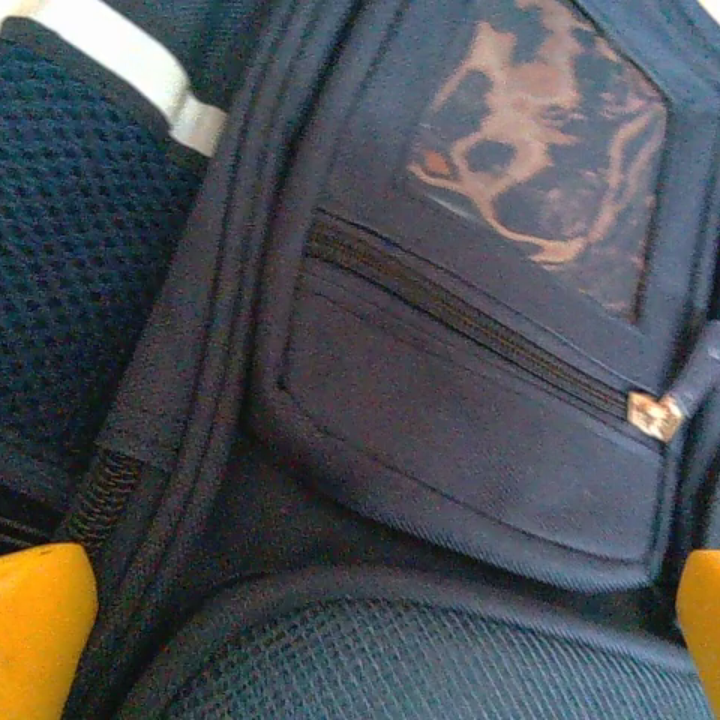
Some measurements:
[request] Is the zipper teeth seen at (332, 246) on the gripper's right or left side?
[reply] The lateral correction needed for the zipper teeth seen at (332, 246) is to the left.
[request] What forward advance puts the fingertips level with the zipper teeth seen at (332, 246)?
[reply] Measured along the approach axis, the fingertips are short of the zipper teeth seen at (332, 246) by 6 cm.
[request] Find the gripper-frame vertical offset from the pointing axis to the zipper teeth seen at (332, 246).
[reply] In the gripper frame, the vertical correction needed to align with the zipper teeth seen at (332, 246) is 4 cm up.
